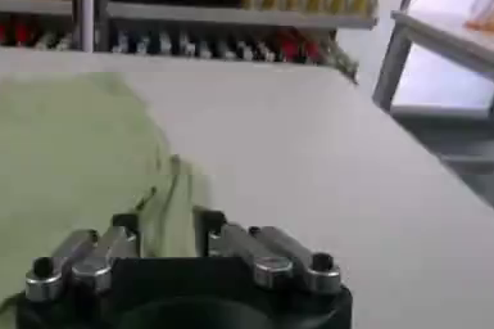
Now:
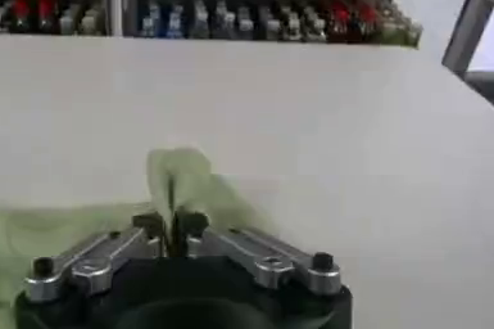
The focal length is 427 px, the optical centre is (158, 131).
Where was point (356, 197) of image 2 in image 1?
[267, 163]
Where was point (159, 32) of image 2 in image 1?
hidden
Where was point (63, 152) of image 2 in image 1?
[46, 131]
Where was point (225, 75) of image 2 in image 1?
[177, 83]
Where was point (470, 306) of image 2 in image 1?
[333, 224]
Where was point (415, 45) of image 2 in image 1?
[352, 76]
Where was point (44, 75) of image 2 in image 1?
[28, 78]
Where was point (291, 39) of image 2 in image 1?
hidden
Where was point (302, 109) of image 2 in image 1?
[235, 108]
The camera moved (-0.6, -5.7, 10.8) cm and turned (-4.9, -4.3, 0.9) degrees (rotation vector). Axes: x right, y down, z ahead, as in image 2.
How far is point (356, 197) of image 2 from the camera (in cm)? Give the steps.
Match in image 1: (267, 163)
Lens distortion: small
Corrected for the turn = (267, 163) rotated by (4.9, 4.3, -0.9) degrees = (302, 125)
Shift in y = 125 − 197 = -72 px
Pixels from centre = 125 − 131 = -6 px
Depth = (focal length × move down − pixels from centre × move ahead) / shift = (427 × (-5.7) − (-6) × 10.8) / (-72) = (-2433.9 − (-64.8)) / (-72) = -2369.1 / (-72) = 32.9 cm
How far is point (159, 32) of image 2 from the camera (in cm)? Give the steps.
Match in image 1: hidden, so can't triangulate
Depth by eye ≈ 133.7 cm
